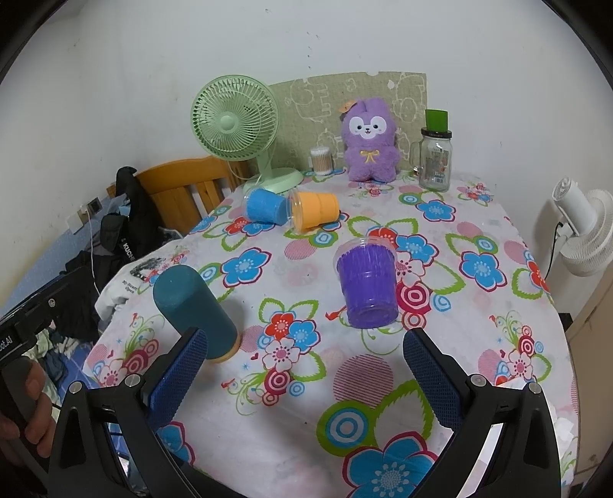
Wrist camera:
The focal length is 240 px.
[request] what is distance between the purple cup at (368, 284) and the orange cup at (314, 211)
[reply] 19.3cm
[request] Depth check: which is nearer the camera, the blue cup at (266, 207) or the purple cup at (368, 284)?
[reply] the purple cup
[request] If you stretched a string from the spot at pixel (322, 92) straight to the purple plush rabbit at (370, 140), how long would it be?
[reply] 20.3cm
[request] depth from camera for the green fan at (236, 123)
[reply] 42.7cm
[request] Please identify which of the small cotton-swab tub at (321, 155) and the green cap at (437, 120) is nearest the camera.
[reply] the green cap
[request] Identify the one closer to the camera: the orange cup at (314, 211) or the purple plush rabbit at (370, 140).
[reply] the orange cup
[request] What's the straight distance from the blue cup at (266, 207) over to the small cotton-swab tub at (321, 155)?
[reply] 27.7cm
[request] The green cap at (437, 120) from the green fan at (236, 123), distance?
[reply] 42.7cm
